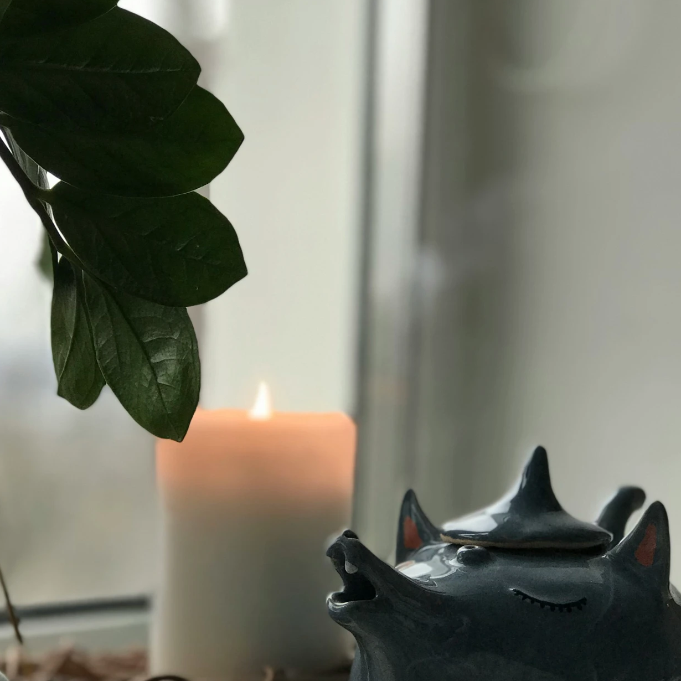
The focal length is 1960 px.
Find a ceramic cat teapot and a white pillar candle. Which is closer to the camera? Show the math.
Ceramic cat teapot: at (527, 680), depth ≈ 69.3 cm
White pillar candle: at (251, 542), depth ≈ 85.7 cm
Depths: 69.3 < 85.7
Answer: ceramic cat teapot
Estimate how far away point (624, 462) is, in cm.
113.9
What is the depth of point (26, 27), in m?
0.617
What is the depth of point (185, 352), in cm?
67.1
